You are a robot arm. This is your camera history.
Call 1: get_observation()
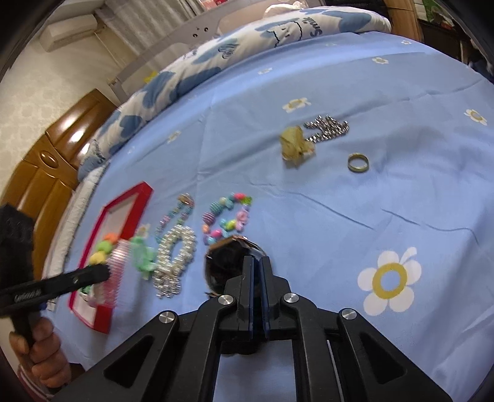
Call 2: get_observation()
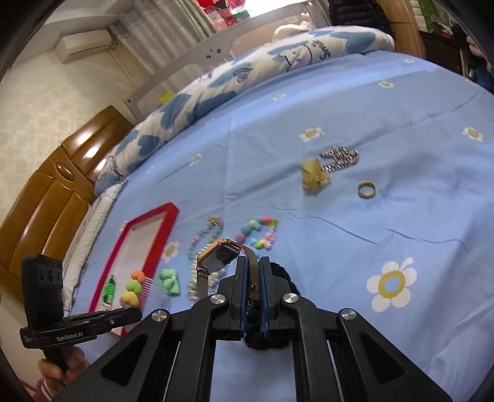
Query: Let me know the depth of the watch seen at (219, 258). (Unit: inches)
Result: Roughly 5.7 in from the viewpoint.
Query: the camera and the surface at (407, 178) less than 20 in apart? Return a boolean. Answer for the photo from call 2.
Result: true
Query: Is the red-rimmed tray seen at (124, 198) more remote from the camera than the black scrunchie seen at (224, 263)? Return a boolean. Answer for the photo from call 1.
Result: true
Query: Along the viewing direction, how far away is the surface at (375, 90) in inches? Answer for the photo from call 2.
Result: Roughly 12.8 in from the viewpoint.
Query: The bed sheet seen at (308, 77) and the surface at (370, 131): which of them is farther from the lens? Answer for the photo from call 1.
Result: The bed sheet seen at (308, 77).
